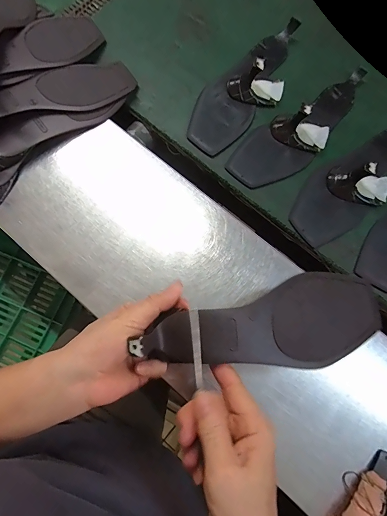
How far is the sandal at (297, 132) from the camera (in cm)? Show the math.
Edge pixels: (228, 160), (362, 81)
Physical size ~ 20.8 cm
Size in the image = sqrt((362 - 228)**2 + (160 - 81)**2) = 156 px
Focal length ~ 320 px
Distance = focal length * physical size / size in the image = 320 * 20.8 / 156 = 42.7 cm
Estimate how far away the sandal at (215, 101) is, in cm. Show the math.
Edge pixels: (294, 17), (196, 148)
Physical size ~ 22.4 cm
Size in the image = sqrt((294 - 196)**2 + (148 - 17)**2) = 164 px
Distance = focal length * physical size / size in the image = 320 * 22.4 / 164 = 43.7 cm
